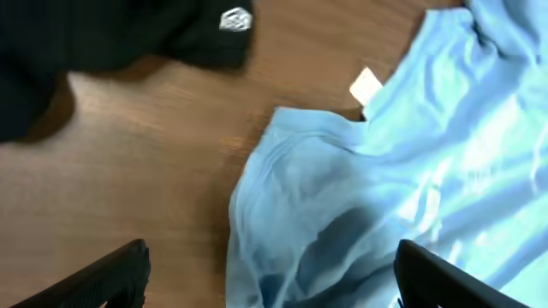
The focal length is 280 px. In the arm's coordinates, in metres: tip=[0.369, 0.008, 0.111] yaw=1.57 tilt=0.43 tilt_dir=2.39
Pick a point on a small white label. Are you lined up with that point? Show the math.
Small white label: at (366, 85)
Spot straight below the gripper: (224, 175)
Gap right in the image ~ 0.123 m
Gap up in the image ~ 0.072 m
Image right, in the arm's axes = (cos(yaw), sin(yaw)) = (cos(1.57), sin(1.57)) = (0.001, 1.000)
Image up, in the arm's axes = (-sin(yaw), cos(yaw)) = (-1.000, 0.001)
Move = gap right * image right + gap up * image up = 0.123 * (0.001, 1.000) + 0.072 * (-1.000, 0.001) = (-0.072, 0.123) m
Goal = tip + move = (0.369, 0.008) + (-0.072, 0.123) = (0.297, 0.131) m
Length of the move = sqrt((-0.072)**2 + 0.123**2) = 0.143 m
Lined up (within 0.02 m)? 0.143 >= 0.02, so no
